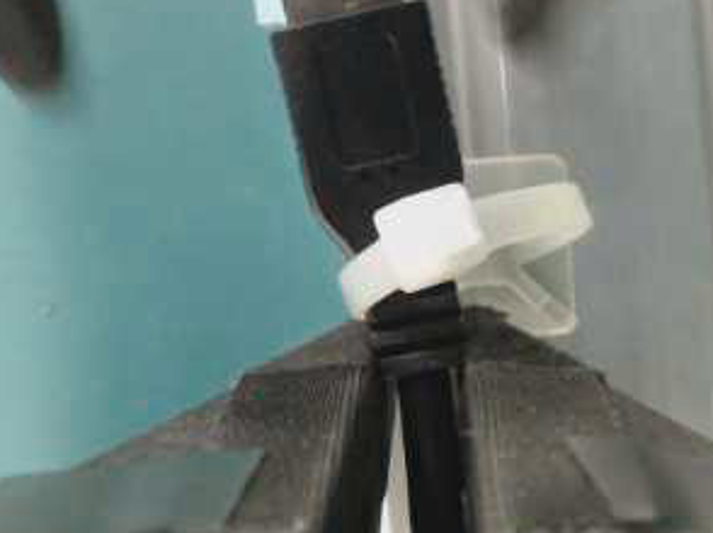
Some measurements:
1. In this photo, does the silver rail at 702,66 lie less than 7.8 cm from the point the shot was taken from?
no
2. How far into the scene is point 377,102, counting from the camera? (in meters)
0.145 m
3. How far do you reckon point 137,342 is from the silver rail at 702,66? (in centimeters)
8.2 cm
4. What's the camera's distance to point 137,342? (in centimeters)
21.2 cm
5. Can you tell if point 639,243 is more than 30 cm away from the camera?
no
